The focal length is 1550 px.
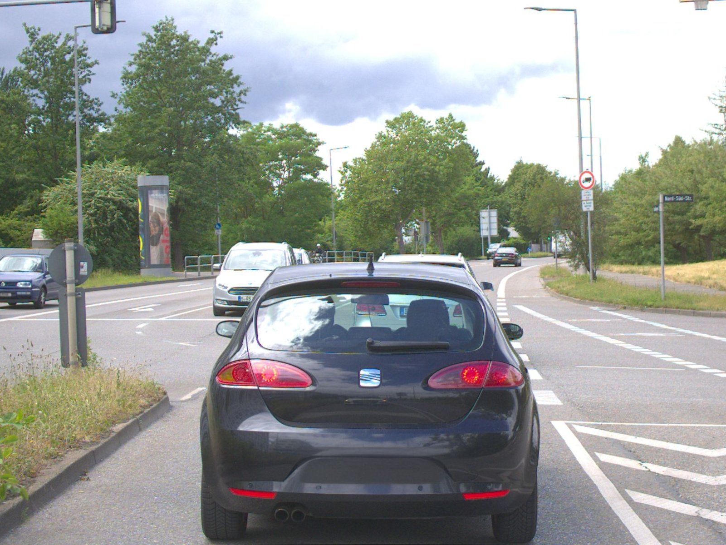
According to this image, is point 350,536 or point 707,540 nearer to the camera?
point 350,536

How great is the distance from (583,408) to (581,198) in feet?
115

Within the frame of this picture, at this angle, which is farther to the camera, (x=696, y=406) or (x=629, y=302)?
(x=629, y=302)

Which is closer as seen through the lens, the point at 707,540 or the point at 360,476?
the point at 360,476

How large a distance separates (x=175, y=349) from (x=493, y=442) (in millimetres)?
17185

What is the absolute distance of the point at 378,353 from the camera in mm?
7708

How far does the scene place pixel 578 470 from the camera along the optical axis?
11.0 m

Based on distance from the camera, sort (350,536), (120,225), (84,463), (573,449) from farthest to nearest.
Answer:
1. (120,225)
2. (573,449)
3. (84,463)
4. (350,536)

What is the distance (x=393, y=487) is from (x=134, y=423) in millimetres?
5775

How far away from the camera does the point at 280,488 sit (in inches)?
283

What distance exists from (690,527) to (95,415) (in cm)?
519

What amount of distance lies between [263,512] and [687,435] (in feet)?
21.8

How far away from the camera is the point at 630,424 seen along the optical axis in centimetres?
1390

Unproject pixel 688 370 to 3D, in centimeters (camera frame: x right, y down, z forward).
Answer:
(418, 125, 1995)

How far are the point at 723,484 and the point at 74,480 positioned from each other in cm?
424

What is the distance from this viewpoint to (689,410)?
15103mm

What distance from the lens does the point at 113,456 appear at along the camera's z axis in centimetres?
1103

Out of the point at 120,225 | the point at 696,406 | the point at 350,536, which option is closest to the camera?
the point at 350,536

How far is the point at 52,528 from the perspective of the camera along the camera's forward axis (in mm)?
8542

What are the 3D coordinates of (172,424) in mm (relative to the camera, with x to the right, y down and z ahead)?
(-1676, 1326, 13682)

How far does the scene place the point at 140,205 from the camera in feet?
253

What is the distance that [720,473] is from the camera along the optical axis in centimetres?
1087

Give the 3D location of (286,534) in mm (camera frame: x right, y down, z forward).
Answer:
(-355, 1201, 7175)
